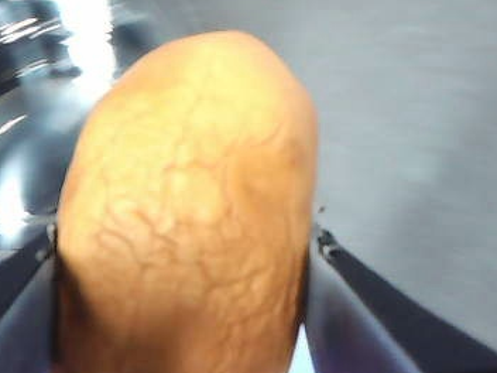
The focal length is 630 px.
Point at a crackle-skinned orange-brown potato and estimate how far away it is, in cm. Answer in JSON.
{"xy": [185, 214], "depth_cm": 10.4}
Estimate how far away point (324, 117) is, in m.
0.55
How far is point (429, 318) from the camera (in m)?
0.09
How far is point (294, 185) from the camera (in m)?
0.12
